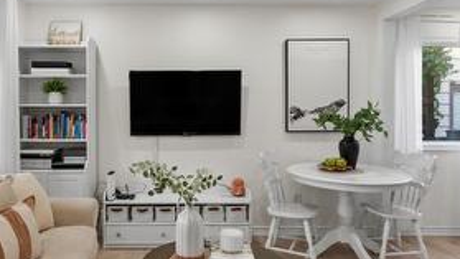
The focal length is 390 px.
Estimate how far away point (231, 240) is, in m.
2.098
